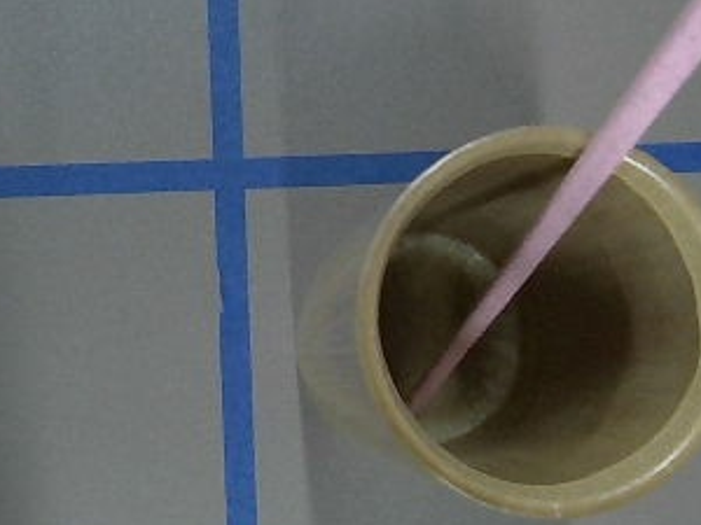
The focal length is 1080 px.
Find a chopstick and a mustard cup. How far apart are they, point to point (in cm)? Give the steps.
Chopstick: at (575, 194), depth ≈ 22.6 cm
Mustard cup: at (657, 451), depth ≈ 22.7 cm
Gap in the image plane ≈ 5.7 cm
Depth gap = 22.7 - 22.6 = 0.1 cm
Distance = √(gap in the image plane² + depth gap²) = √(5.7² + 0.1²) = 5.7 cm
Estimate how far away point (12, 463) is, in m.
0.35
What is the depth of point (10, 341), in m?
0.35
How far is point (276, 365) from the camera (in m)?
0.35
